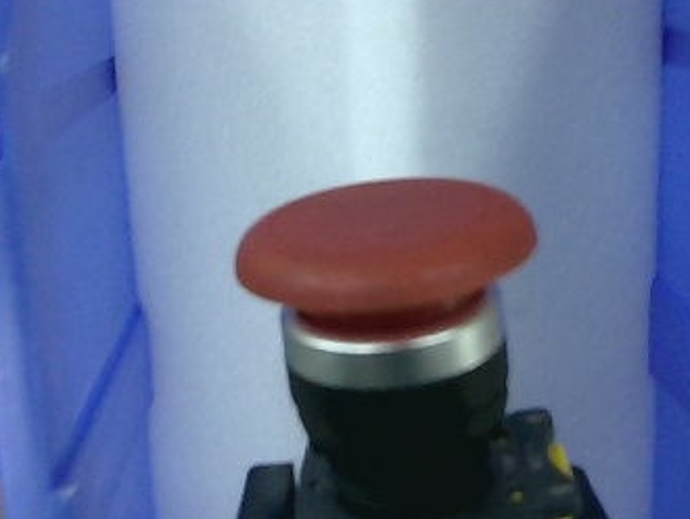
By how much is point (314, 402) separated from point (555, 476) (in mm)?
36

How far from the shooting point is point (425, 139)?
31.2 cm

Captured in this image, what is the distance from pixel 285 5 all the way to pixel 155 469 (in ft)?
0.538

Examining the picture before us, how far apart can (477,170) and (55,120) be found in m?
0.141

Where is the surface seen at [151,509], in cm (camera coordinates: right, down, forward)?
(-6.5, 8.4, 33.6)

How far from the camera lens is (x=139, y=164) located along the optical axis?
1.018 feet

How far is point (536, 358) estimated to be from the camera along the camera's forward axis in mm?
336

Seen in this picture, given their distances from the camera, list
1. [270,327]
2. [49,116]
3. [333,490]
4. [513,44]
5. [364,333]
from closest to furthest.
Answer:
[364,333]
[333,490]
[49,116]
[513,44]
[270,327]

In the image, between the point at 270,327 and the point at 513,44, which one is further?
the point at 270,327

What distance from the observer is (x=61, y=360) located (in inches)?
9.20

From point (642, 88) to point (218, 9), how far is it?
0.455 feet

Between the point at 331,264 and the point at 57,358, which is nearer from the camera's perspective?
the point at 331,264

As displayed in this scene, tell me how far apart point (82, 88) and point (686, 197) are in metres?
0.184

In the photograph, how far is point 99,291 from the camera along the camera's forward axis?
0.895ft

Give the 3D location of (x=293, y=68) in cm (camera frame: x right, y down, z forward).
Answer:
(-1.6, -6.1, 30.4)

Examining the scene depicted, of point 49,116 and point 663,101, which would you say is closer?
point 49,116

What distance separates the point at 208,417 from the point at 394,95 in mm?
126

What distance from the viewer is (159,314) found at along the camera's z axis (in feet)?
1.067

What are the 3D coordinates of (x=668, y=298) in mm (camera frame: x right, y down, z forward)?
(105, 12, 318)

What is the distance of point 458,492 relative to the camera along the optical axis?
134 millimetres

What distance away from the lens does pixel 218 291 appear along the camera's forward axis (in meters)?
0.324

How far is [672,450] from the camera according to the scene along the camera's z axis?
0.331 m

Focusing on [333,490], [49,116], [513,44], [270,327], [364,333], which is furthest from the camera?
[270,327]
